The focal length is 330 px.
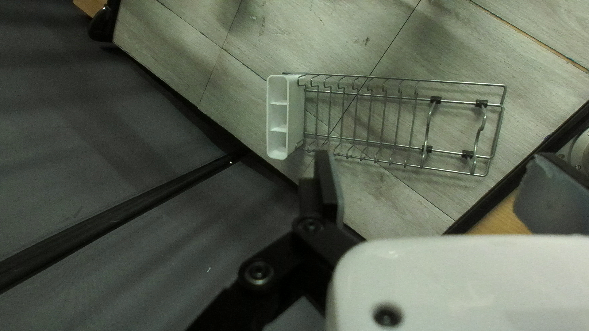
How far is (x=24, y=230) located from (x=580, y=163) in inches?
33.38

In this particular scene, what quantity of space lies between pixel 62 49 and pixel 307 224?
911 mm

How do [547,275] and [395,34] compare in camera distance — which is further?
[395,34]

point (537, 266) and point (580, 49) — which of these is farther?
point (580, 49)

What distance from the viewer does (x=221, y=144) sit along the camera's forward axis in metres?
0.849

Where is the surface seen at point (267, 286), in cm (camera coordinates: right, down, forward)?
(-0.7, 3.4, 9.3)

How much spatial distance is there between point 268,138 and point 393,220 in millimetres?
309

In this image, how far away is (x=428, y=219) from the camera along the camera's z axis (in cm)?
65.4

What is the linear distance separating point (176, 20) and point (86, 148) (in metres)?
0.352

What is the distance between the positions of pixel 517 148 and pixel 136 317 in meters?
0.645

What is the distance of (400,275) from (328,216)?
0.041m

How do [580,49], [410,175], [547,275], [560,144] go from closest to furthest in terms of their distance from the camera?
[547,275] < [580,49] < [560,144] < [410,175]

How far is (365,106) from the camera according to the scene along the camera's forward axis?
63.9 cm

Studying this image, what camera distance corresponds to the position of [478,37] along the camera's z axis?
530 millimetres

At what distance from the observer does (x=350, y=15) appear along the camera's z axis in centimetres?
60.2

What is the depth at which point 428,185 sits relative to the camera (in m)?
0.635

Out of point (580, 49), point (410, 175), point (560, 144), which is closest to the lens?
point (580, 49)

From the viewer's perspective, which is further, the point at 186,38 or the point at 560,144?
the point at 186,38

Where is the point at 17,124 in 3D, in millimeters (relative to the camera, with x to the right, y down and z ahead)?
(-484, -72, 583)

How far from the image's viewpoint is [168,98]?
2.851ft

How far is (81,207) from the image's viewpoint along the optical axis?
54.2 centimetres

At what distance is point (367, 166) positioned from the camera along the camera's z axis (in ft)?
2.214

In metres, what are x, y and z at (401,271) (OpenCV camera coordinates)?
(0.024, 0.024, 0.074)
